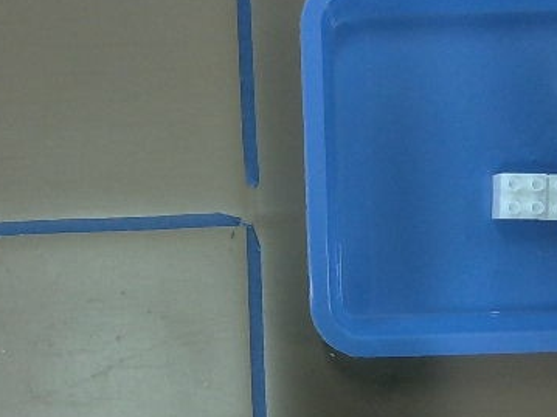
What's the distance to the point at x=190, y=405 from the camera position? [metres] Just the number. 0.522
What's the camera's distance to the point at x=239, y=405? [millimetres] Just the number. 522
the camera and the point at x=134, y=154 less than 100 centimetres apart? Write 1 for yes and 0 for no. 1
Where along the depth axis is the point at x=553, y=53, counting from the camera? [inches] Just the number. 20.7
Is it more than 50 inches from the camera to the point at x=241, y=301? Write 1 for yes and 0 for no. 0
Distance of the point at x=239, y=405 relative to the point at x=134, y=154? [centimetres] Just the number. 20.0
